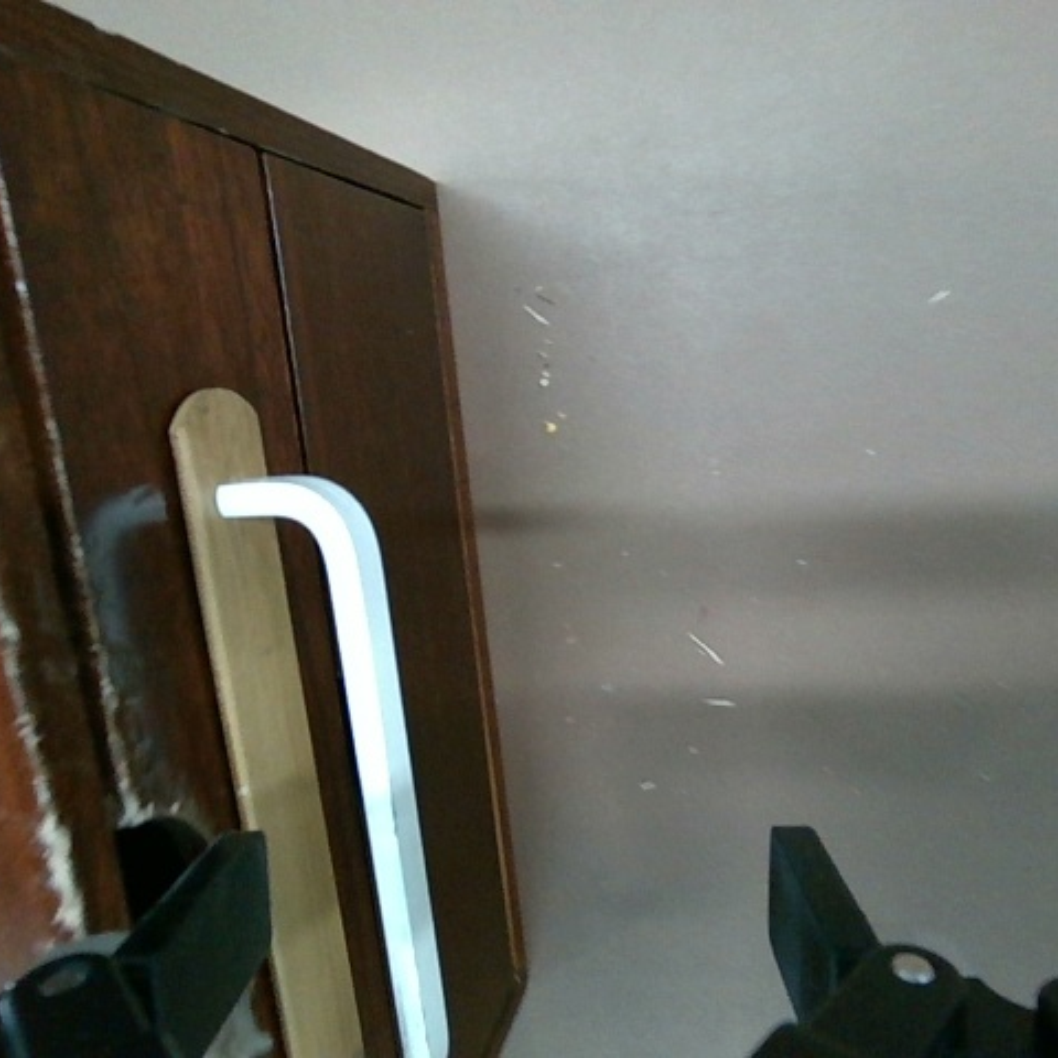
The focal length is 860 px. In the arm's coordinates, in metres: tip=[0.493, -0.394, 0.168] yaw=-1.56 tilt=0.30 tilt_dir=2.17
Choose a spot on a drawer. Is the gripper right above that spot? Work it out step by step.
Drawer: pixel (358, 554)
Going straight down, the gripper lands at: (657, 589)
Offset right in the image ~ -0.039 m
Offset up in the image ~ 0.054 m
Image right, in the arm's axes = (cos(yaw), sin(yaw)) = (cos(-1.56), sin(-1.56)) = (0.011, -1.000)
Image up, in the arm's axes = (-sin(yaw), cos(yaw)) = (1.000, 0.011)
Move = offset right * image right + offset up * image up = -0.039 * (0.011, -1.000) + 0.054 * (1.000, 0.011) = (0.054, 0.040) m
New position = tip + move = (0.493, -0.394) + (0.054, 0.040) = (0.547, -0.354) m
Distance to move = sqrt(0.054**2 + 0.040**2) = 0.067 m
Lined up (within 0.02 m)? 0.067 >= 0.02, so no
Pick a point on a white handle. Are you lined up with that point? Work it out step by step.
White handle: pixel (373, 730)
Going straight down, the gripper lands at: (657, 589)
Offset right in the image ~ -0.038 m
Offset up in the image ~ 0.015 m (measured parallel to the ground, though from here the point appears below the landing spot)
Image right, in the arm's axes = (cos(yaw), sin(yaw)) = (cos(-1.56), sin(-1.56)) = (0.011, -1.000)
Image up, in the arm's axes = (-sin(yaw), cos(yaw)) = (1.000, 0.011)
Move = offset right * image right + offset up * image up = -0.038 * (0.011, -1.000) + 0.015 * (1.000, 0.011) = (0.015, 0.038) m
New position = tip + move = (0.493, -0.394) + (0.015, 0.038) = (0.508, -0.356) m
Distance to move = sqrt(0.015**2 + 0.038**2) = 0.041 m
Lined up (within 0.02 m)? 0.041 >= 0.02, so no
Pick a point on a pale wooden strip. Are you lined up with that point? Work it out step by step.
Pale wooden strip: pixel (261, 706)
Going straight down, the gripper lands at: (657, 589)
Offset right in the image ~ -0.063 m
Offset up in the image ~ 0.020 m (measured parallel to the ground, though from here the point appears below the landing spot)
Image right, in the arm's axes = (cos(yaw), sin(yaw)) = (cos(-1.56), sin(-1.56)) = (0.011, -1.000)
Image up, in the arm's axes = (-sin(yaw), cos(yaw)) = (1.000, 0.011)
Move = offset right * image right + offset up * image up = -0.063 * (0.011, -1.000) + 0.020 * (1.000, 0.011) = (0.019, 0.063) m
New position = tip + move = (0.493, -0.394) + (0.019, 0.063) = (0.512, -0.331) m
Distance to move = sqrt(0.019**2 + 0.063**2) = 0.066 m
Lined up (within 0.02 m)? 0.066 >= 0.02, so no
